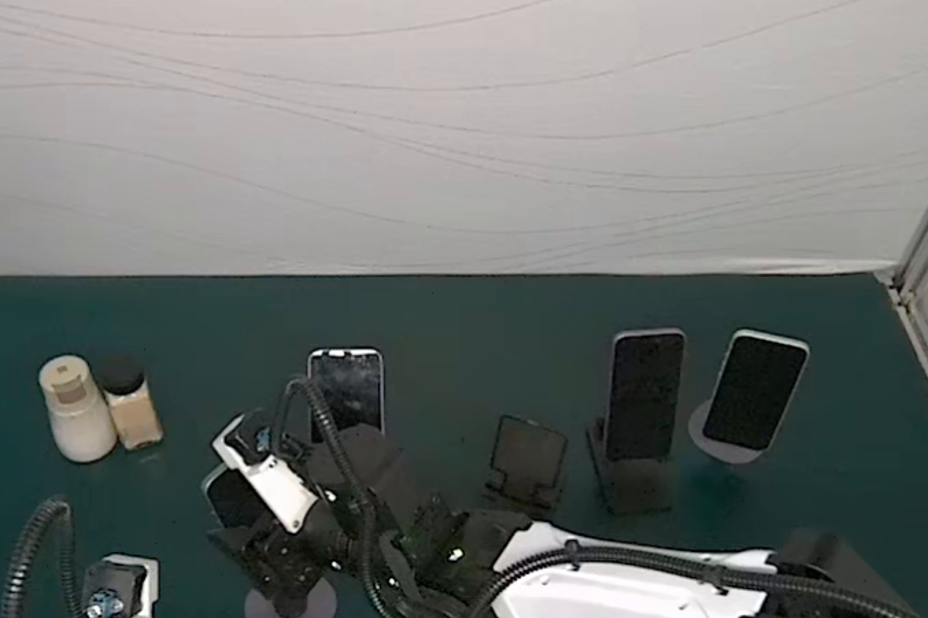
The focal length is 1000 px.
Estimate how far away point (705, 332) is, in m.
0.961
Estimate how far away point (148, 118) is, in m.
1.087
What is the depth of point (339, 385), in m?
0.964
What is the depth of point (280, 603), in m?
0.967
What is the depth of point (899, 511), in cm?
104.6
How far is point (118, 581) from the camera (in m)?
0.601
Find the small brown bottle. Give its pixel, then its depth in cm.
(129, 393), 101.5 cm
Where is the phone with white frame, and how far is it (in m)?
(755, 388), 0.964 m
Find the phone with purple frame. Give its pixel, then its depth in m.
(636, 355), 0.974 m
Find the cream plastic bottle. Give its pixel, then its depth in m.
(84, 432), 1.053 m
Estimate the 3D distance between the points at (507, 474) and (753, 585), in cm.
46.8
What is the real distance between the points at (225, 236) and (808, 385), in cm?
68.6
